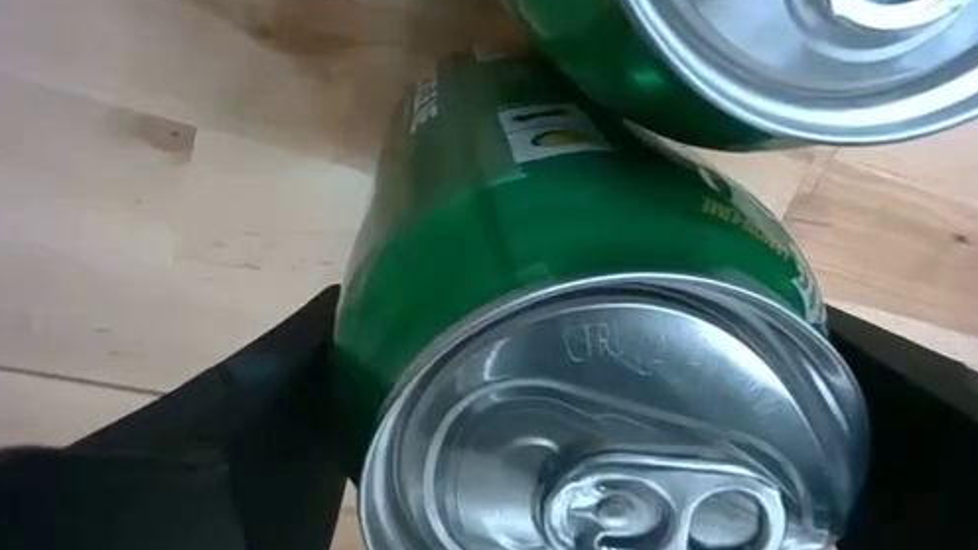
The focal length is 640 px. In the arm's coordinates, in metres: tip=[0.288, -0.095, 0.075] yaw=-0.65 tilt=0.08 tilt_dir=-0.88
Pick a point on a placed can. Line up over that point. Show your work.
Placed can: at (600, 397)
Where the gripper would land: (586, 318)
Error right in the picture: about -0.005 m, ignoring height (the point only appears right of the landing spot because of the viewpoint)
Error up in the picture: about 0.014 m, ignoring height (the point only appears below the landing spot because of the viewpoint)
Picture right, in the arm's axes = (cos(yaw), sin(yaw)) = (cos(-0.65), sin(-0.65)) = (0.796, -0.605)
Picture up, in the arm's axes = (-sin(yaw), cos(yaw)) = (0.605, 0.796)
Move = error right * picture right + error up * picture up = -0.005 * (0.796, -0.605) + 0.014 * (0.605, 0.796) = (0.004, 0.014) m
New position = tip + move = (0.288, -0.095) + (0.004, 0.014) = (0.292, -0.081) m
Length of the move = sqrt(0.004^2 + 0.014^2) = 0.015 m
Lined up before moving (within 0.02 m)? 0.015 < 0.02, so yes
